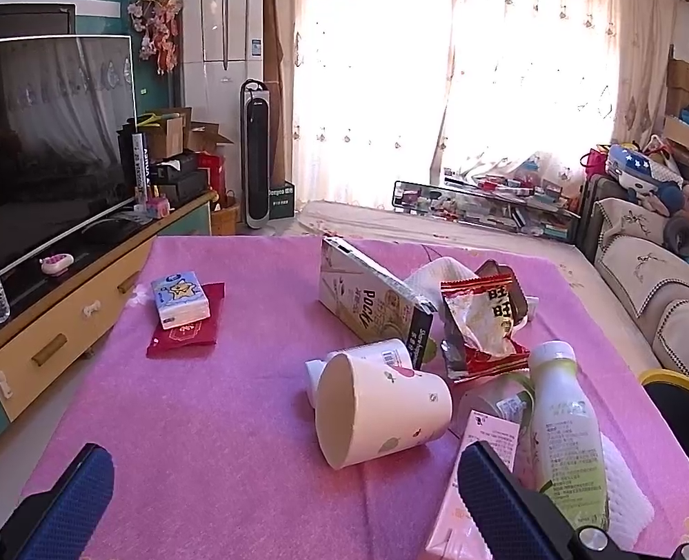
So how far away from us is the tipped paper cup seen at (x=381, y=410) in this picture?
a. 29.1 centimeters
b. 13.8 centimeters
a.
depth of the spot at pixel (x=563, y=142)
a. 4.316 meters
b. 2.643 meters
b.
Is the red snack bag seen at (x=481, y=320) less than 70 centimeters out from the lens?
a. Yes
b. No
a.
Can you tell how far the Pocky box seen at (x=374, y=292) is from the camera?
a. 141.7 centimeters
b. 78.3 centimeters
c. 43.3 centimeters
c.
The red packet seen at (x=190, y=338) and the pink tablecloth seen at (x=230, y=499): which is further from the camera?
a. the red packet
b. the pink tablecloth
a.
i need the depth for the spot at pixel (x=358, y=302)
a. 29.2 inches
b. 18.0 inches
b.
